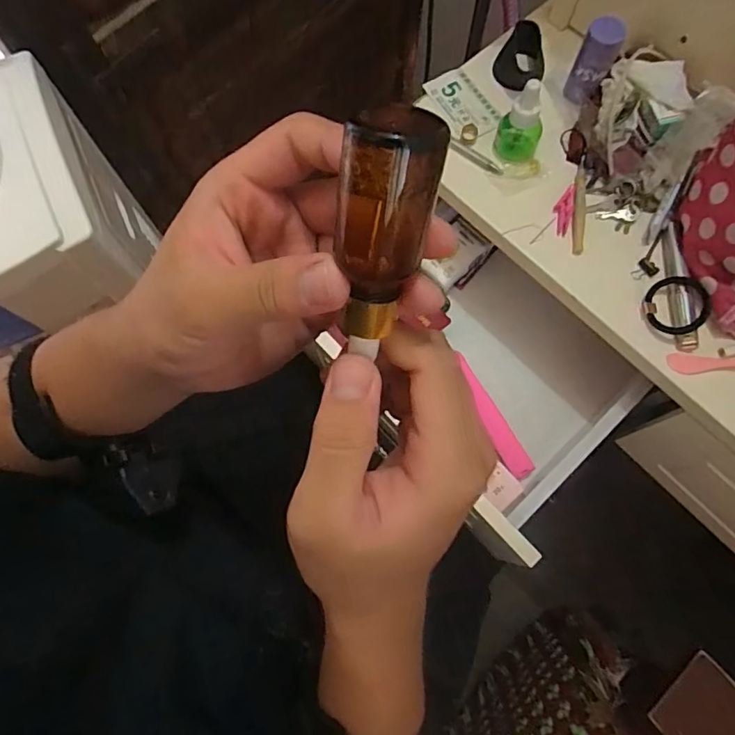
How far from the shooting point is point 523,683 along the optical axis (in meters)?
0.803

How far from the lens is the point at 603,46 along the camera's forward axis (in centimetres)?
50.0

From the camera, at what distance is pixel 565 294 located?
1.623 ft

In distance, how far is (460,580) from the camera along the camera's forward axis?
1.854ft

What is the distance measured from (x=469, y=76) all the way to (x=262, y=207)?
486 millimetres

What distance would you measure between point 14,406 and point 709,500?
645 mm

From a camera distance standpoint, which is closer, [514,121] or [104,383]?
[104,383]

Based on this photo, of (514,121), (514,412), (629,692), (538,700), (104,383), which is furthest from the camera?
(538,700)

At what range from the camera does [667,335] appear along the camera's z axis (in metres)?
0.473

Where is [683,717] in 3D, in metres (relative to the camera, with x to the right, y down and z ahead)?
(0.341, 0.378, 0.553)

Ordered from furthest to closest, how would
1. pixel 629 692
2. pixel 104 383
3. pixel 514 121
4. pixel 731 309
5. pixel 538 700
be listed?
pixel 538 700 > pixel 629 692 > pixel 514 121 > pixel 731 309 > pixel 104 383

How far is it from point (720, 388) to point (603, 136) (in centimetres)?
27.5

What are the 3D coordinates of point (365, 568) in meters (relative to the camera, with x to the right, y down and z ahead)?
(-0.001, 0.074, 0.189)

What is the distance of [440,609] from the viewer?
21.68 inches

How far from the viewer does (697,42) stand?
0.503 metres

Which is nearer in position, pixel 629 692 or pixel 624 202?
pixel 624 202

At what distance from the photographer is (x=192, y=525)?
348 mm

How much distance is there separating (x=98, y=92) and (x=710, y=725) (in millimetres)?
1035

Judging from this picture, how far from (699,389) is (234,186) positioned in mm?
454

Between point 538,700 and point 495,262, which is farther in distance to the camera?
point 538,700

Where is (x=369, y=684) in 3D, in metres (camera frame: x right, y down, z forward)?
(0.001, 0.134, 0.217)

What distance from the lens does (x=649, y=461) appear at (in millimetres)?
604

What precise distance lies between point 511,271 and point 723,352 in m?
0.265
